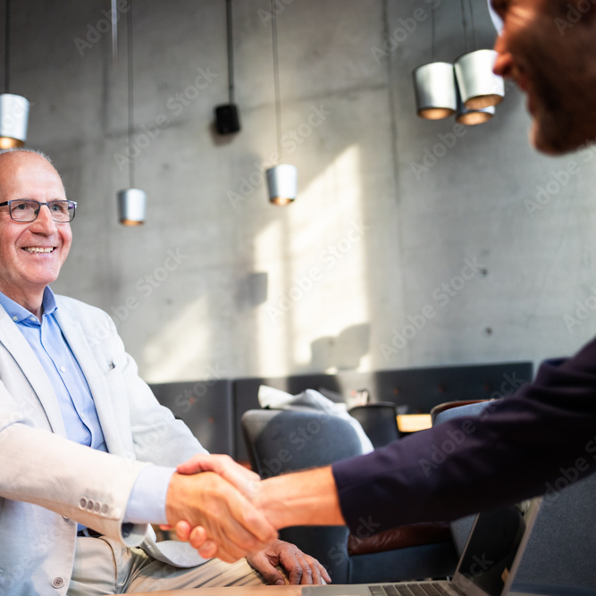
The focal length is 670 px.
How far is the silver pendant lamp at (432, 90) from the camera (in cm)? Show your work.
Edges: (434, 61), (434, 120)
Physical size ≈ 32.6 cm
Size in the image = 120 - 61 = 59 px
Distance = focal length * physical size / size in the image = 670 * 32.6 / 59 = 370.2 cm
